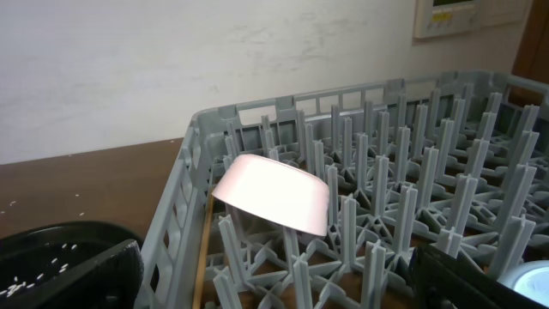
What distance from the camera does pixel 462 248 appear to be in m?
0.268

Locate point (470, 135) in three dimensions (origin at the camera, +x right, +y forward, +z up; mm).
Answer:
(314, 436, 29)

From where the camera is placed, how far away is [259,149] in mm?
495

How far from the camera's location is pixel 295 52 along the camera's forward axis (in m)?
0.568

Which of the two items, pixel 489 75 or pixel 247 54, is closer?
pixel 489 75

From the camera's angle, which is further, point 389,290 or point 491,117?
point 491,117

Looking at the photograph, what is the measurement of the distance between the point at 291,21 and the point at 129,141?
0.438m

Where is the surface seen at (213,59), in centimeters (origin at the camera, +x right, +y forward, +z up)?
(-11.9, 56.4, 19.0)

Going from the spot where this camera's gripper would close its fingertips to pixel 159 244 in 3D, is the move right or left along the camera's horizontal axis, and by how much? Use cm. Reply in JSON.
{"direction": "left", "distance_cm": 8.8}

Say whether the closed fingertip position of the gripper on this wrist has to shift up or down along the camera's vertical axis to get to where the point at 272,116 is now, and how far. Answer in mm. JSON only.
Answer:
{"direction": "up", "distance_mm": 100}

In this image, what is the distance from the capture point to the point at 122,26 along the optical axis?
0.523m

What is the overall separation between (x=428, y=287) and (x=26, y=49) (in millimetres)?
725

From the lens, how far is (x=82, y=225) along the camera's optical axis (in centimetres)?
36.8

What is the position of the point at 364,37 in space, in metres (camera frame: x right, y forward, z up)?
(0.187, 0.563, 0.236)

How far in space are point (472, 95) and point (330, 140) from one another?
0.795 ft

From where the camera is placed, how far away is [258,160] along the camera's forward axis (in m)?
0.253

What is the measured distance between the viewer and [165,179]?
0.484 meters

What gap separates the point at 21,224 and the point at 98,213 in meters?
0.122

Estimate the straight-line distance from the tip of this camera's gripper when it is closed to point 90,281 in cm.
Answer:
5.2

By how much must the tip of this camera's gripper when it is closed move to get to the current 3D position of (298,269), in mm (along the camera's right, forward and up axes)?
(18, 94, -44)

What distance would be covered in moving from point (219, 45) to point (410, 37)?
391 millimetres

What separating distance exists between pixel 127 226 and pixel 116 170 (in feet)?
0.631

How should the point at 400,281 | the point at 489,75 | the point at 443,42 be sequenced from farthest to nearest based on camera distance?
the point at 443,42 → the point at 489,75 → the point at 400,281

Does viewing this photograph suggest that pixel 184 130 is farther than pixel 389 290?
Yes

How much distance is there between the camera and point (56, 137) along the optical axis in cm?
61.4

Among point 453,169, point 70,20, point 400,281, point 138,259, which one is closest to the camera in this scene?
point 138,259

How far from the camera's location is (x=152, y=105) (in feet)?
1.957
